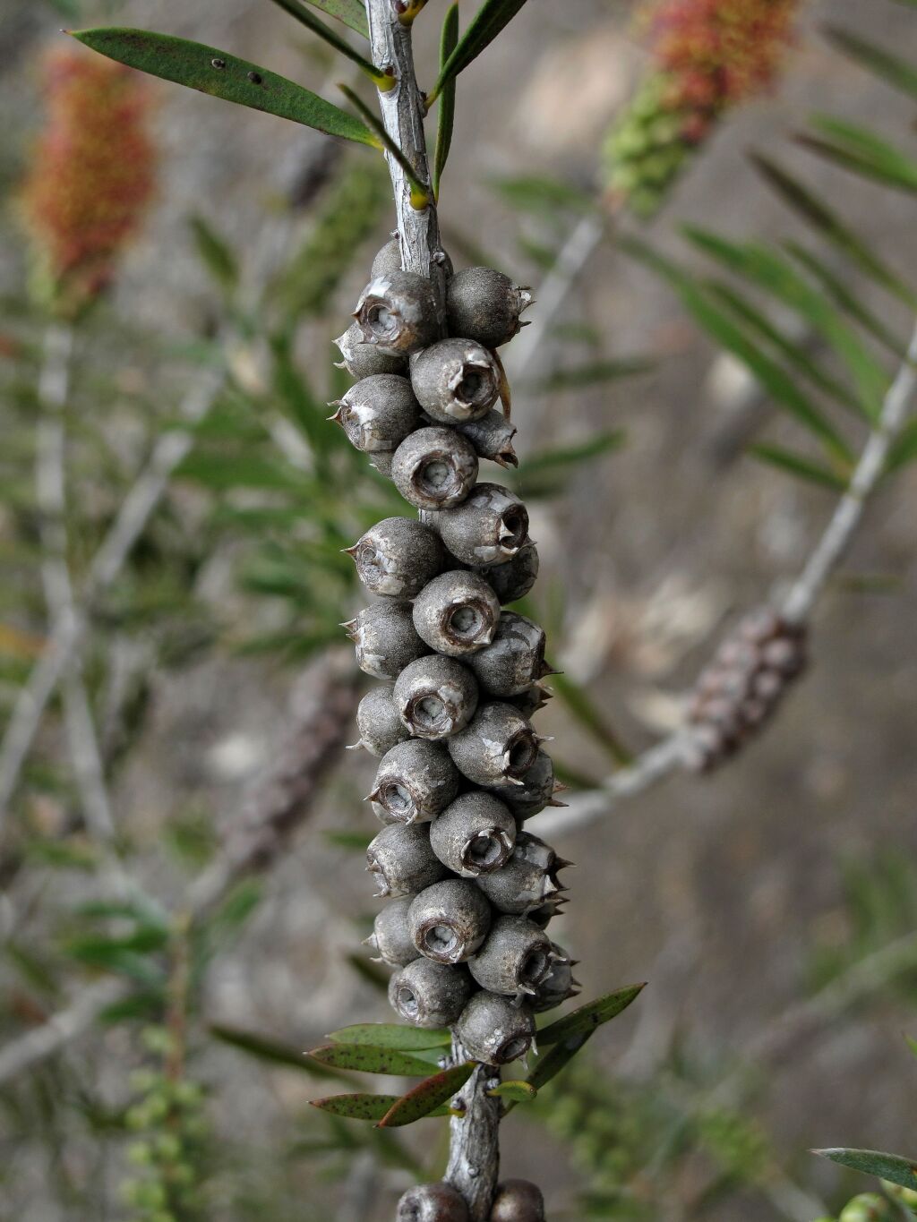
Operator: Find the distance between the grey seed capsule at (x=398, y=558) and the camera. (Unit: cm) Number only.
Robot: 11.2
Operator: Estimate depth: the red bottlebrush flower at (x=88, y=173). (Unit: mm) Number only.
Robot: 290
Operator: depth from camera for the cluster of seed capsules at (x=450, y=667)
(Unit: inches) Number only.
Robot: 4.4
